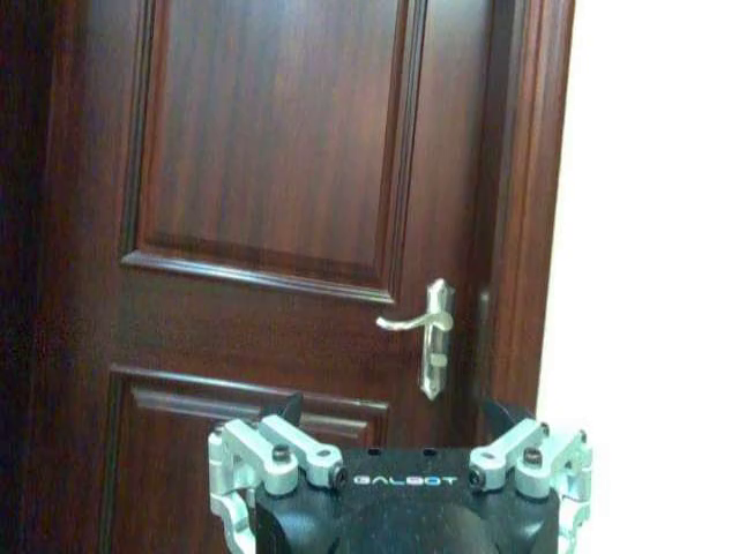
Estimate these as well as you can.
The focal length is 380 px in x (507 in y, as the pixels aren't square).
what depth is the silver door handle at pixel x=426, y=337 at
[centimeters] Number only. -> 61.6
Can you tell how far the point at x=201, y=197 is from the camera (centimeters)? Number only. -> 60.6
Please tell me whether the point at x=329, y=472 or the point at x=636, y=427 is farther from the camera. -> point at x=636, y=427
In terms of depth, which comes first from the camera: the point at x=532, y=362 or the point at x=460, y=472? -> point at x=460, y=472
What's the distance from my viewpoint to the point at x=51, y=383 (centimeters)? Number only. -> 59.6
Tell me the distance from the viewpoint to the point at x=627, y=479. [centimeters] Number only. -> 55.5
